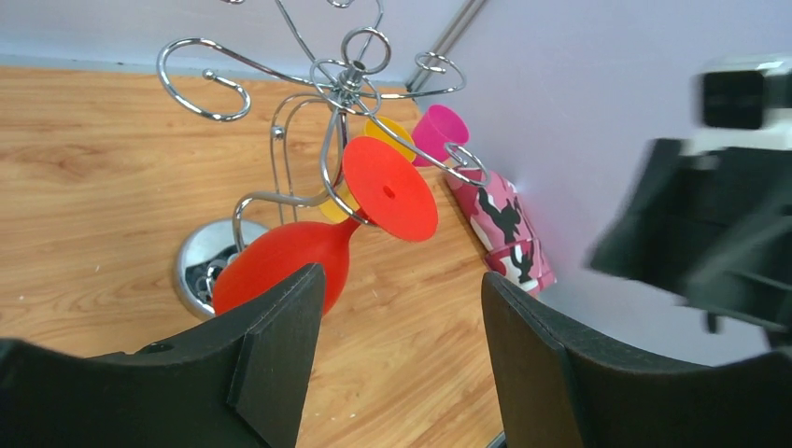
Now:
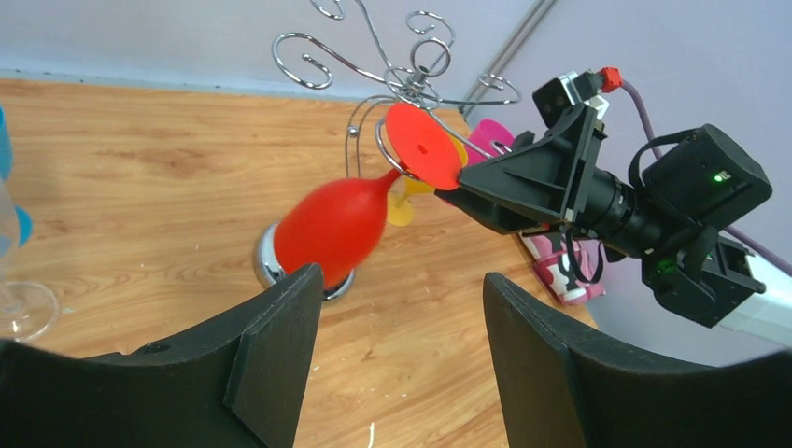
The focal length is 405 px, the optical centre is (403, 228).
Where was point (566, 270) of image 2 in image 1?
[519, 261]
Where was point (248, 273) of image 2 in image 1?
[166, 294]
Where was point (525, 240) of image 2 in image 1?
[477, 230]
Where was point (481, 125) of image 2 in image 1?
[431, 112]
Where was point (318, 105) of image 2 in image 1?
[247, 85]
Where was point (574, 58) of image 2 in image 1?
[525, 40]
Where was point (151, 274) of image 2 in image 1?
[35, 308]
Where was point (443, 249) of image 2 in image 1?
[391, 246]
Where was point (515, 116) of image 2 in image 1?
[465, 96]
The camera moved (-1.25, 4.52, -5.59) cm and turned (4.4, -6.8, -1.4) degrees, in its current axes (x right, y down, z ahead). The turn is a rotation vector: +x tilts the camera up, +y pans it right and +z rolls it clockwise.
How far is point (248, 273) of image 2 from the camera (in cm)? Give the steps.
Match in image 1: (166, 294)
Lens distortion: small
Without the rotation = (166, 294) rotated by (-4.4, 6.8, 1.4) degrees = (222, 316)
Parallax in y = 316 - 273 = 43 px
Pixels from centre = 316 - 228 = 88 px
Depth = (focal length * move down - pixels from centre * move ahead) / parallax = (405 * 4.52 - 88 * (-5.59)) / 43 = (1830.6 - (-491.92)) / 43 = 2322.52 / 43 = 54.0 cm
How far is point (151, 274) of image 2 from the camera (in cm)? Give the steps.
Match in image 1: (35, 308)
Lens distortion: small
Without the rotation = (35, 308) rotated by (-4.4, 6.8, 1.4) degrees = (108, 324)
Parallax in y = 324 - 274 = 50 px
Pixels from centre = 324 - 228 = 96 px
Depth = (focal length * move down - pixels from centre * move ahead) / parallax = (405 * 4.52 - 96 * (-5.59)) / 50 = (1830.6 - (-536.64)) / 50 = 2367.24 / 50 = 47.3 cm
